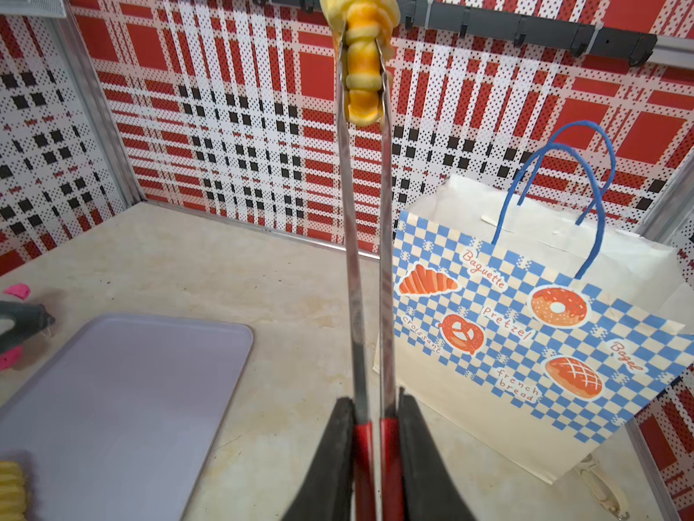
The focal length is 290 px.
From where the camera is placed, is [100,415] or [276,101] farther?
[276,101]

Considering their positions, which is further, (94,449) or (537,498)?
(94,449)

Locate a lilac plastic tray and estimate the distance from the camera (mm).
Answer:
(125, 383), 451 mm

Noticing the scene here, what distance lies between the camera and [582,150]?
47.4cm

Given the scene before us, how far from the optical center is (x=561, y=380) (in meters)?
0.29

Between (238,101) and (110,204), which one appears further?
(110,204)

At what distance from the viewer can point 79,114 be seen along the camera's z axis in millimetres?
717

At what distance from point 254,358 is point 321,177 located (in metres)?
0.40

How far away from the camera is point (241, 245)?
0.71m

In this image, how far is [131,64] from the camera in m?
0.66

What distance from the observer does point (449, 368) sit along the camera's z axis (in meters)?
0.37

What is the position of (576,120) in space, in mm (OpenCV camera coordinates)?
(390, -223, 454)

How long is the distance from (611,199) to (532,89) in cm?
25.0

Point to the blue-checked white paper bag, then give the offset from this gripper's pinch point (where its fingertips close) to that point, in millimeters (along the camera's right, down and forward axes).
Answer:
(517, 342), offset (176, 35, 205)

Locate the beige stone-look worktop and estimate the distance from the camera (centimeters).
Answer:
(224, 261), 66.5 centimeters

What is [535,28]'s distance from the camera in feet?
1.24

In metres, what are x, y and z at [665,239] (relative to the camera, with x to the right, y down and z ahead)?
(0.577, -0.035, 0.469)

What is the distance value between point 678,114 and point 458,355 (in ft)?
1.65

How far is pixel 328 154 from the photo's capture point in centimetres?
64.9

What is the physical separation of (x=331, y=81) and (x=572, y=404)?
1.962 ft
